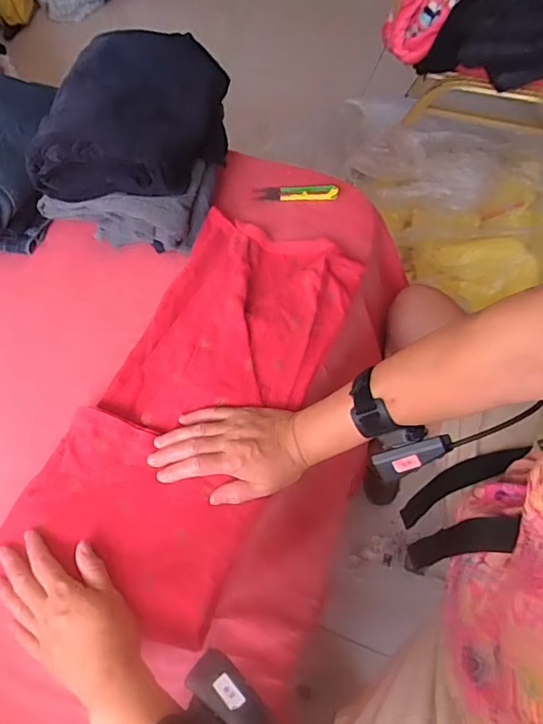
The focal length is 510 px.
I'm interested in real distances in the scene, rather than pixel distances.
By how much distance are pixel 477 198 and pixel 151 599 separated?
3.523ft

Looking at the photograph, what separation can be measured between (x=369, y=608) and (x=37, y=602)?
0.71 metres

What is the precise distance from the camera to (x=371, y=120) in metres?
1.63

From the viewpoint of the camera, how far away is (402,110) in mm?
1641

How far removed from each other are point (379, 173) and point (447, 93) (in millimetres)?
217

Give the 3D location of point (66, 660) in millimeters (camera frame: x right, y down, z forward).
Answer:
(-165, 239, 391)

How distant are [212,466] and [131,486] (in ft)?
0.28

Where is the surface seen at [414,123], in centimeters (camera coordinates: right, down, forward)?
(33.1, -55.8, 126.3)

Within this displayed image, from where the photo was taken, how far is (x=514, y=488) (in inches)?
18.92

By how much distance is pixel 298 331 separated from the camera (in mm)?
614

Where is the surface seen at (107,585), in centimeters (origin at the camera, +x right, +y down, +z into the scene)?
(-14.3, 19.5, 42.9)

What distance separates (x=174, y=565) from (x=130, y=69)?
0.59 meters

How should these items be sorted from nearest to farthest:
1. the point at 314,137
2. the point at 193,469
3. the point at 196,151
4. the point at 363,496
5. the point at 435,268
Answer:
the point at 193,469
the point at 196,151
the point at 363,496
the point at 435,268
the point at 314,137

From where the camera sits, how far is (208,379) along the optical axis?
0.58 metres

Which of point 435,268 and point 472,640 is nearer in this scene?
point 472,640

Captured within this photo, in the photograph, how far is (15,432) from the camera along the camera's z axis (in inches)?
21.73

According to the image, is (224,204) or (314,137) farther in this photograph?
(314,137)

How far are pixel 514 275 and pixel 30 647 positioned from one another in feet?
3.79

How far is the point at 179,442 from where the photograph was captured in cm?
52.5

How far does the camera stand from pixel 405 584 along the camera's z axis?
997 mm

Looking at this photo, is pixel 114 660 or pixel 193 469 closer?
pixel 114 660

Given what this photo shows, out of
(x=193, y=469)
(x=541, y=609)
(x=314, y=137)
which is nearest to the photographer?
(x=541, y=609)

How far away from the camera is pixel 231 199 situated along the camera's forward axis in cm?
71.8
